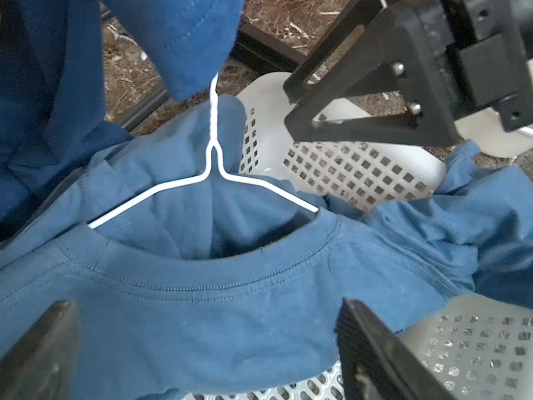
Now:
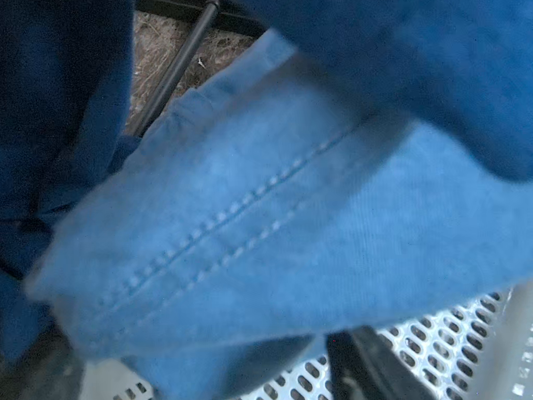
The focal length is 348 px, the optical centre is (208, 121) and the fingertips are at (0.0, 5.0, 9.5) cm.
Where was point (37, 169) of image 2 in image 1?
[26, 124]
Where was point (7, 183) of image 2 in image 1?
out of view
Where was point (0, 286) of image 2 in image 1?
out of view
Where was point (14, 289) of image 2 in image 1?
out of view
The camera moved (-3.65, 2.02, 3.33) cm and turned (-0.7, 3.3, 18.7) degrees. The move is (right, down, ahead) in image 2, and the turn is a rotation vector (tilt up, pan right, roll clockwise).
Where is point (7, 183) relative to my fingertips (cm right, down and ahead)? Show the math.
In image 1: out of view, so can't triangulate
Estimated depth ≈ 24.5 cm
Right of the camera ≈ -14.2 cm
Down from the camera ≈ 4.1 cm
From the fingertips = (right, down, depth) − fingertips = (-14.2, 4.1, 24.5) − (0.0, 5.0, 9.5) = (-14.2, -0.9, 15.0) cm
Between the fingers? no
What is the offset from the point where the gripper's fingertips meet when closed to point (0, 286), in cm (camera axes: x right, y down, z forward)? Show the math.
In image 1: out of view, so can't triangulate
Estimated depth ≈ 23.1 cm
Right of the camera ≈ -13.8 cm
Down from the camera ≈ 10.3 cm
From the fingertips = (right, down, depth) − fingertips = (-13.8, 10.3, 23.1) − (0.0, 5.0, 9.5) = (-13.8, 5.3, 13.6) cm
Between the fingers? no
